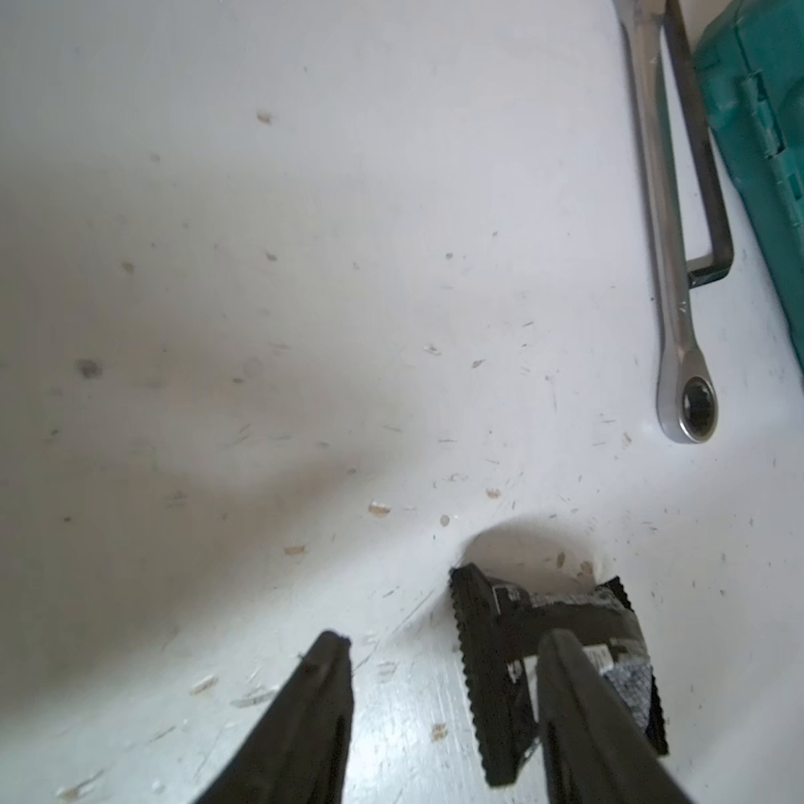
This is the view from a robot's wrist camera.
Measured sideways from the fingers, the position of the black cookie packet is 2 cm right.
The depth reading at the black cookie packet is 13 cm.
